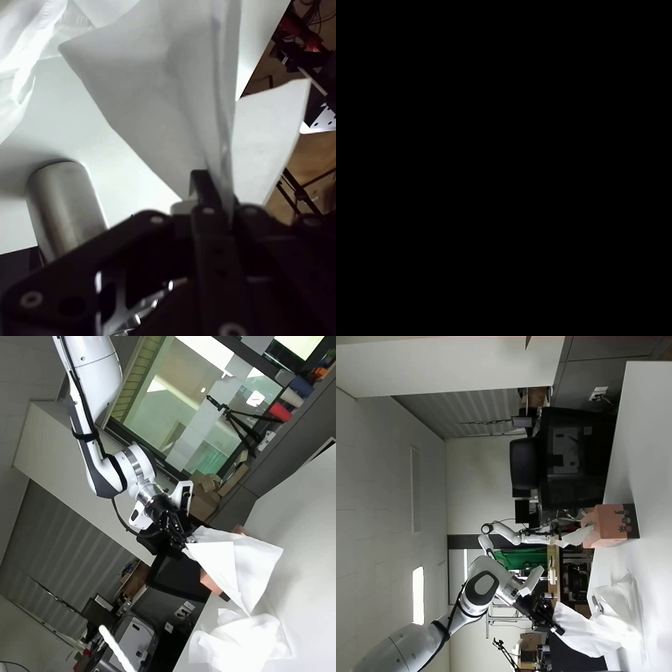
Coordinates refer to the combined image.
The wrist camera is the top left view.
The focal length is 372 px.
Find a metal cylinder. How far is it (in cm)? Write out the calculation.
Pixel: (63, 204)
Edge pixels: (31, 219), (96, 195)
Size in the image = sqrt((96 - 31)**2 + (219 - 195)**2) = 69 px
Physical size ~ 8.7 cm
Distance from the camera = focal length * physical size / size in the image = 372 * 8.7 / 69 = 46.9 cm
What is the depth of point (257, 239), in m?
0.11
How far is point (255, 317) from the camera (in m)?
0.08
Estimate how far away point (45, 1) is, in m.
0.31
